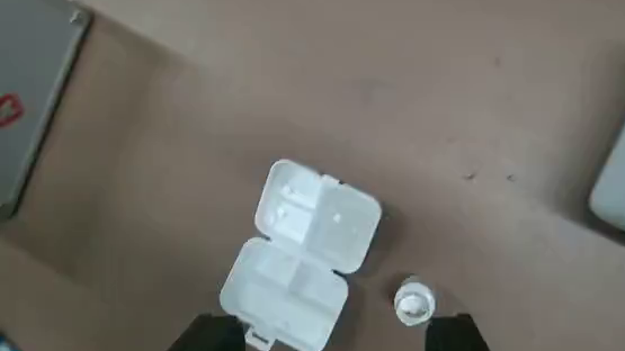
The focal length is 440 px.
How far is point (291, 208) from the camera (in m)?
0.40
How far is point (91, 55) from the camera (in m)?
0.46
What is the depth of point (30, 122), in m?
0.44
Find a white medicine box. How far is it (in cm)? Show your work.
Location: (284, 287)
Opposite edges: (262, 350), (331, 178)
Span in pixels = √((331 - 262)² + (350 - 178)²) = 185 px
True span ≈ 16.4 cm
Distance from the camera = focal length × true span / span in pixels = 440 × 16.4 / 185 = 39.0 cm
